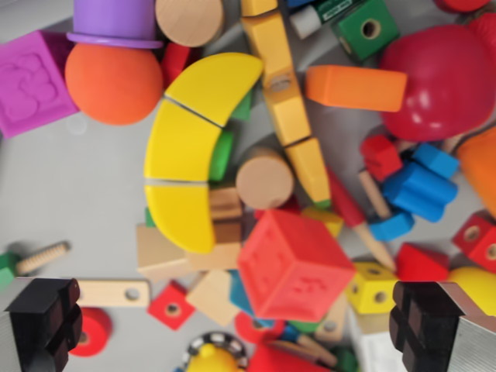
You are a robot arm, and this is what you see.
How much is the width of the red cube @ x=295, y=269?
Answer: 8 centimeters
